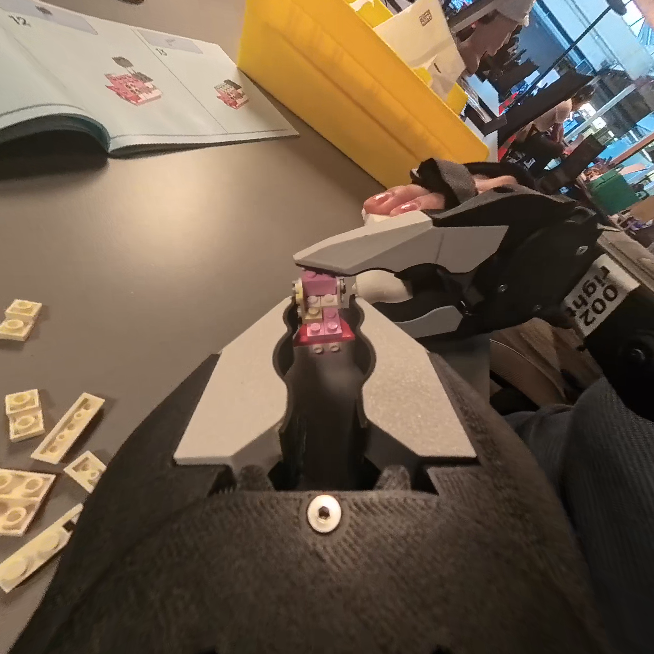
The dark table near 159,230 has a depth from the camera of 16.2 cm.
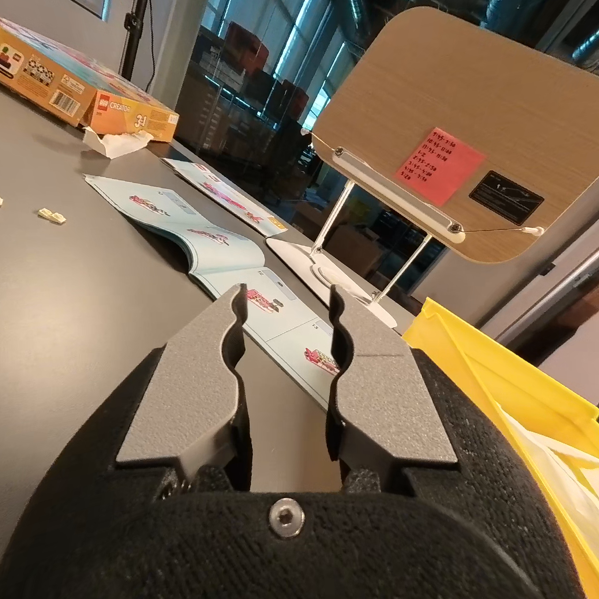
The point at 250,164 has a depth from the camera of 450.6 cm.
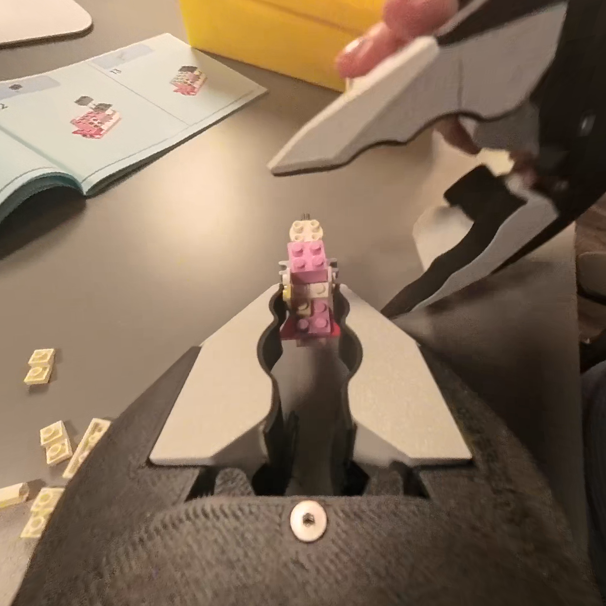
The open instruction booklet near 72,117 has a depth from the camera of 23.5 cm.
